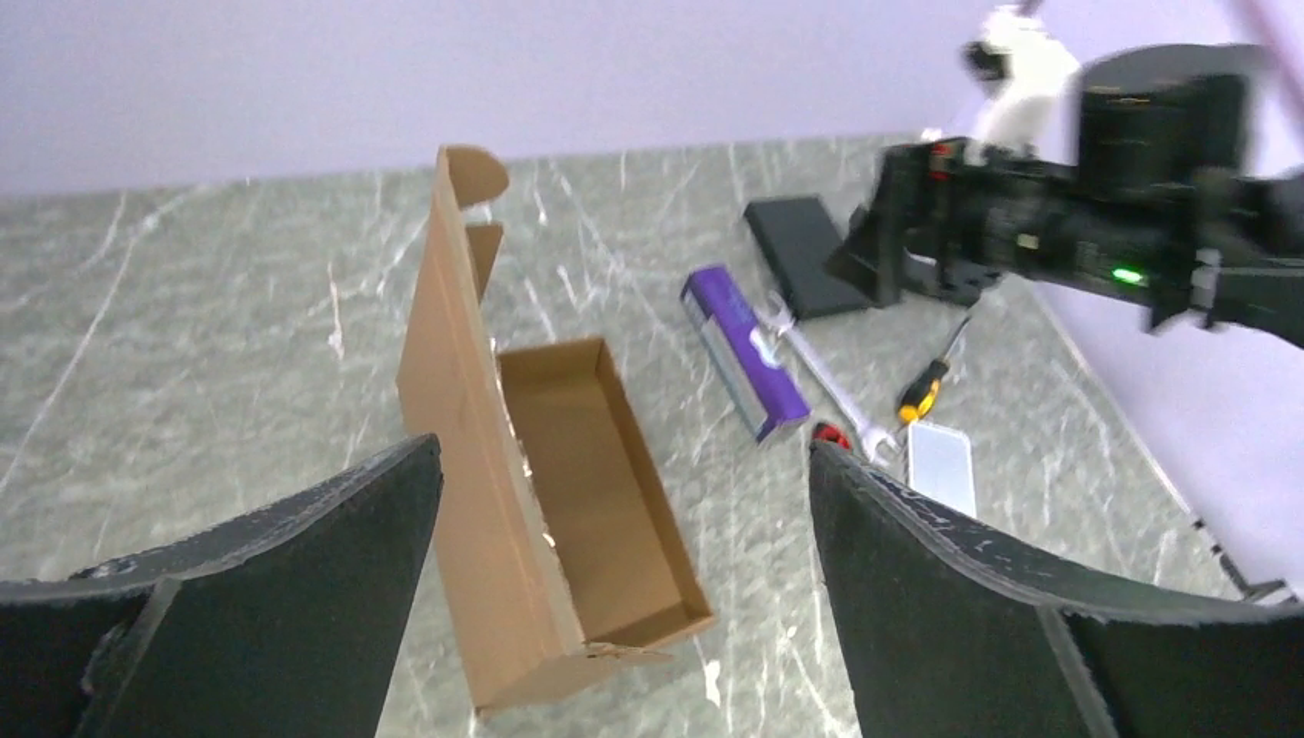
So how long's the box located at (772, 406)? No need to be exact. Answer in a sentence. The span of the box located at (772, 406) along its longest direction is 19 centimetres.
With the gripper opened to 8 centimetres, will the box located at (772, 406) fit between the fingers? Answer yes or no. Yes.
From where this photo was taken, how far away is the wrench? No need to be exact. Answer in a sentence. Looking through the camera, the wrench is about 68 centimetres away.
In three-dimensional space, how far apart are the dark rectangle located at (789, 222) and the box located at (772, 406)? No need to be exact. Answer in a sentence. distance from the dark rectangle located at (789, 222) to the box located at (772, 406) is roughly 27 centimetres
